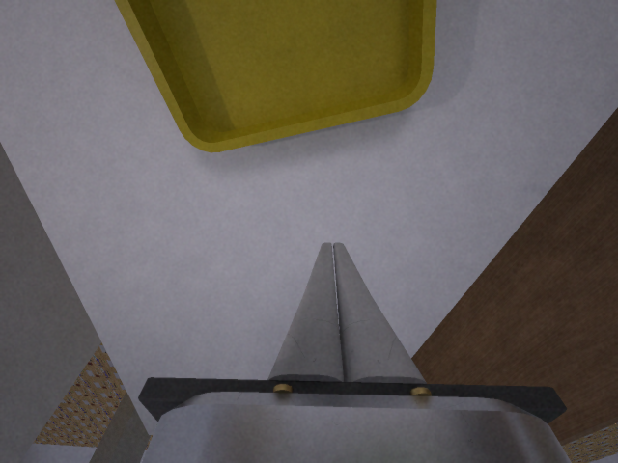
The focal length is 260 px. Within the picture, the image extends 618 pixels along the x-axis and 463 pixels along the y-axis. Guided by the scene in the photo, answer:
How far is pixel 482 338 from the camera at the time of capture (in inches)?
23.41

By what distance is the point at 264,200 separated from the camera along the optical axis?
10.93 inches

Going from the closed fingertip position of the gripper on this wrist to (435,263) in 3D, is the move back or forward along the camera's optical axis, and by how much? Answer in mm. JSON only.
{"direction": "forward", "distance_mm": 193}

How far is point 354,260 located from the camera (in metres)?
0.329

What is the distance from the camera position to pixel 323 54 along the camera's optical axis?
19.9cm

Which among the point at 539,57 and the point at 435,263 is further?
the point at 435,263

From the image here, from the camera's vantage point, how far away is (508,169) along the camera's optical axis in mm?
255

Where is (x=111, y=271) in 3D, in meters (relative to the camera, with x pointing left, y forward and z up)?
(0.257, 0.343, -0.052)

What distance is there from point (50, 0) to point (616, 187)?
0.681 meters

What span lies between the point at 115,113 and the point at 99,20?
0.212ft

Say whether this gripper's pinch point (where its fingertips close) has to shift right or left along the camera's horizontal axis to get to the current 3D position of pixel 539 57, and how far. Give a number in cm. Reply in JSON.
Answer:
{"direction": "right", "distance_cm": 16.3}

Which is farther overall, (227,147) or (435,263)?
(435,263)

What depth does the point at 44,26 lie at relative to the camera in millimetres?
192

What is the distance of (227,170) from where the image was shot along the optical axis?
258 mm

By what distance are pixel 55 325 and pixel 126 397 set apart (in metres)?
1.537

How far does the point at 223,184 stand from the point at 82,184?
144 mm

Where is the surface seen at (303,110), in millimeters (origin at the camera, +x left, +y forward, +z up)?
(4, 222, 102)

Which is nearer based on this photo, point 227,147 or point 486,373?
point 227,147

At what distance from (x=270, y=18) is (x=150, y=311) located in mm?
398

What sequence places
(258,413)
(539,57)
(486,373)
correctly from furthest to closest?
(486,373) → (539,57) → (258,413)

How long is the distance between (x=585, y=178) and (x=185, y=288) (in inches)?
25.74

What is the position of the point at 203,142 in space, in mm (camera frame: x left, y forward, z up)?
(84, 210, 71)

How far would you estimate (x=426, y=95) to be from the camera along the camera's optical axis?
0.714ft

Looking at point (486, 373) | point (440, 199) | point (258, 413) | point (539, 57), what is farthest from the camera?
point (486, 373)

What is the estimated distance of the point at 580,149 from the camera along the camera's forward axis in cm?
24.3

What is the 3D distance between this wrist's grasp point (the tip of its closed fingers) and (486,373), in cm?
64.4

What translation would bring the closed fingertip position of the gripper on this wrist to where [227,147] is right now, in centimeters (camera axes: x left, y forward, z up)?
(7.8, 7.5, 7.5)
